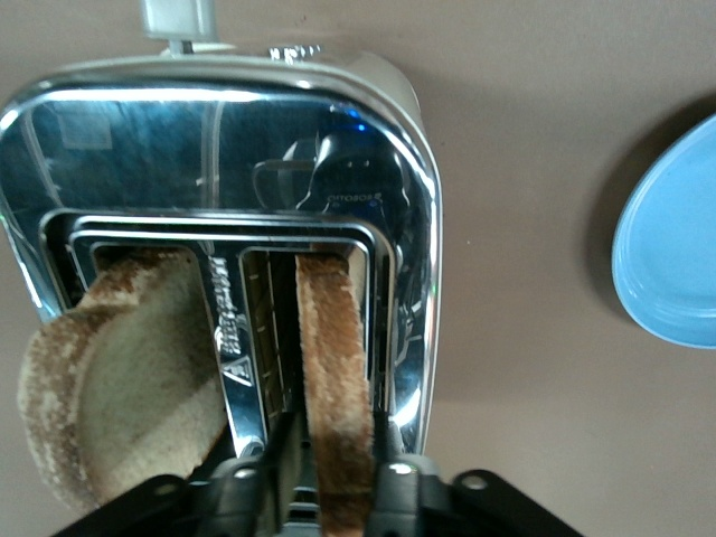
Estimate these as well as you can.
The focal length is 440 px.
Distance from camera to the spot at pixel column 566, row 433: does it exceed 40 in?
Answer:
no
How much farther off is the spot at pixel column 289, row 275 than the spot at pixel column 223, row 73? Use inches.
Answer:
2.0 in
What's the camera's distance to the spot at pixel column 301, row 384? Use inches.
Answer:
7.9 in
How far apart, point to point, are the spot at pixel column 223, row 73 and the spot at pixel column 566, row 433? Use inches.
Answer:
17.7 in
Distance of the spot at pixel column 525, row 191 from the lens? Use inches.
Answer:
12.4 in
Can you tell how far the spot at pixel column 667, row 213 is from the camera? Use inches.
Answer:
12.1 in
